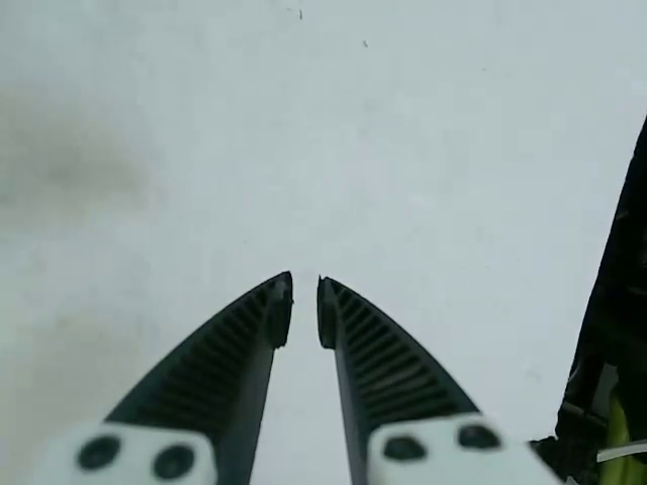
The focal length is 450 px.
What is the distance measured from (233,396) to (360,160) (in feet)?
0.447

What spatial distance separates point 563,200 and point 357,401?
262 millimetres

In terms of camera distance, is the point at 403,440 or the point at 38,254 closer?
the point at 403,440

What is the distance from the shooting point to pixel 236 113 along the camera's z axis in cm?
17.3

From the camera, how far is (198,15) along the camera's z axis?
0.521 ft

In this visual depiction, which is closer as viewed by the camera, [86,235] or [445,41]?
[86,235]

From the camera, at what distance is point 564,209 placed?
0.303 m

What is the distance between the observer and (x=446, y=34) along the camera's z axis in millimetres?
214

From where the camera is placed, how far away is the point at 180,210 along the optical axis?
170 mm

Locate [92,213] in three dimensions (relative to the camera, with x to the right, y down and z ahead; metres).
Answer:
(-0.081, -0.010, 0.154)

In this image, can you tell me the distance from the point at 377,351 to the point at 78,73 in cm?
12.5

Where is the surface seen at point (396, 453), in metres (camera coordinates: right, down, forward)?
(0.011, 0.035, 0.076)

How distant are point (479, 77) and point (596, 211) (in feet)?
0.532

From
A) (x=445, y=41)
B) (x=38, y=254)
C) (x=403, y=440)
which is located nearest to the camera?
(x=403, y=440)

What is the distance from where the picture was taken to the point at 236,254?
7.30 inches

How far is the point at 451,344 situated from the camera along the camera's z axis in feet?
0.883

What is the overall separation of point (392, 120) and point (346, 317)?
4.71 inches

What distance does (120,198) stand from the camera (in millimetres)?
158

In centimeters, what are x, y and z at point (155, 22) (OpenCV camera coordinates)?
(-5.9, -7.3, 15.2)

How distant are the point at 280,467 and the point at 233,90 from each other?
169 millimetres

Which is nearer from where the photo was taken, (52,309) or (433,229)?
(52,309)

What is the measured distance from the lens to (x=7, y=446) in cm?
15.2

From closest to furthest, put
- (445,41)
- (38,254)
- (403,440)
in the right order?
(403,440) < (38,254) < (445,41)
